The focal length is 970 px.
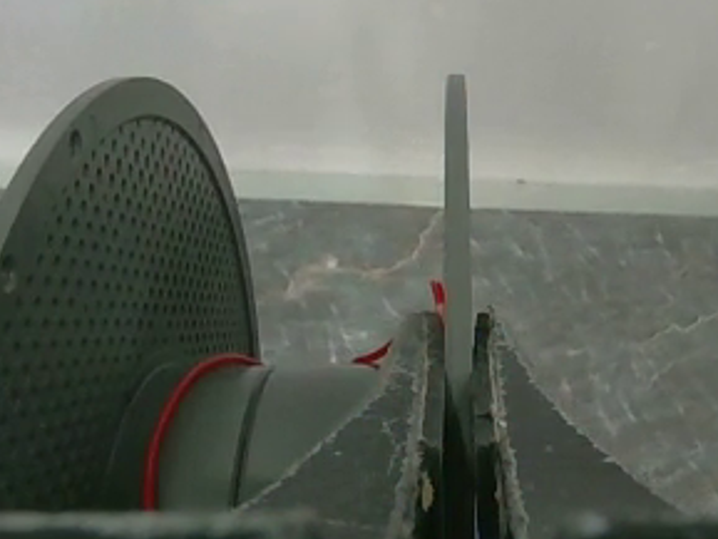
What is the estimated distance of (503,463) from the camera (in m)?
0.090

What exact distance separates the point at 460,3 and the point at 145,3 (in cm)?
15.6

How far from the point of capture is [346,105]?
540 millimetres

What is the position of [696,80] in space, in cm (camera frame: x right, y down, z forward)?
(19.0, -10.6, 52.5)

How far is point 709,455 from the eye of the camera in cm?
46.6

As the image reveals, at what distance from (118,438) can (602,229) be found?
419mm

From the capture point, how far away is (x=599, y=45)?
0.505 metres

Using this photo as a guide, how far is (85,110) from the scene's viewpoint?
167mm

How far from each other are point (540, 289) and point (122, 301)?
36.8cm

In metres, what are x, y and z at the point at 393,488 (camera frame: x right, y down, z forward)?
(0.003, 0.019, 0.085)

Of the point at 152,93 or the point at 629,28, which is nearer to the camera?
the point at 152,93

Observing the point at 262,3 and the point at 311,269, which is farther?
the point at 311,269

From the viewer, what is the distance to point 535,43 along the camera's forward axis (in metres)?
0.505

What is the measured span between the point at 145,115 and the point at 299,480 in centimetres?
12.1

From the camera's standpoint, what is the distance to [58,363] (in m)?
0.155

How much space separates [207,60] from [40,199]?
379 millimetres

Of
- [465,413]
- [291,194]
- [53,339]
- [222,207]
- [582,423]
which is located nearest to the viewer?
[465,413]

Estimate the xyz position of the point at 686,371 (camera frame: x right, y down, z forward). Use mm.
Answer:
(172, 53, 496)

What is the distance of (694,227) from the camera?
556 mm

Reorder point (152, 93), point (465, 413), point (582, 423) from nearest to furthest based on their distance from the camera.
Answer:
1. point (465, 413)
2. point (152, 93)
3. point (582, 423)

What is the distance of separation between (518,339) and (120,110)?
34.9 cm

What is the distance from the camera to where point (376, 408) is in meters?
0.107

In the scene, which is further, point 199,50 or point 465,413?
point 199,50
